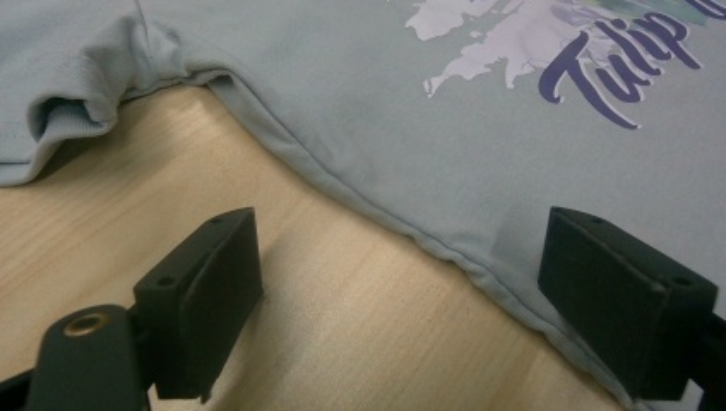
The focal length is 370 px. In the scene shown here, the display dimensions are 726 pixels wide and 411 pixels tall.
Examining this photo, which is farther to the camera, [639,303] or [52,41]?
[52,41]

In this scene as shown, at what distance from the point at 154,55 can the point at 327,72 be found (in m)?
0.063

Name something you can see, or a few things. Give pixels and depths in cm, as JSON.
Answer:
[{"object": "shirt", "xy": [386, 129], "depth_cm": 12.6}]

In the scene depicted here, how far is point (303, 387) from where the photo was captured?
91 mm

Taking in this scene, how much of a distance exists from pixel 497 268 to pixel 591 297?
0.106 ft

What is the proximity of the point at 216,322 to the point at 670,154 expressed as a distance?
0.475 ft

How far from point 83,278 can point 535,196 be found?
13.4 cm

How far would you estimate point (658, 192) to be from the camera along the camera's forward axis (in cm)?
11.5

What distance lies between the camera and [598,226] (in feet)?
0.251

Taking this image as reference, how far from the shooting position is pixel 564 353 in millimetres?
94

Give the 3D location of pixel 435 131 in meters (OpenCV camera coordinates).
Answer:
(0.025, -0.025, 0.126)

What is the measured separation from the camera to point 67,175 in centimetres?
12.0

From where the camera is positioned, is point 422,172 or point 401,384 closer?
point 401,384

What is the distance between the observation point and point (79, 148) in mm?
126

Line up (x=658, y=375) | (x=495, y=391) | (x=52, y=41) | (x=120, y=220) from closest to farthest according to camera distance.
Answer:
(x=658, y=375) → (x=495, y=391) → (x=120, y=220) → (x=52, y=41)

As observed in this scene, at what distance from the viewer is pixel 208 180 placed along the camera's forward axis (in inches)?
4.73

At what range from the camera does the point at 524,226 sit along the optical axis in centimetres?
11.0

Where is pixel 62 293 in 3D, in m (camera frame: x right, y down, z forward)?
(-0.083, 0.024, 0.101)
